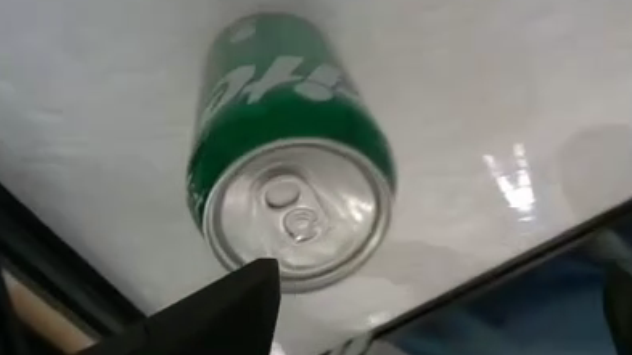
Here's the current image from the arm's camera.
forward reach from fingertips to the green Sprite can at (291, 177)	5.0 centimeters
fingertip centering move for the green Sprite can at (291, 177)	3.5 centimeters left and 0.7 centimeters up
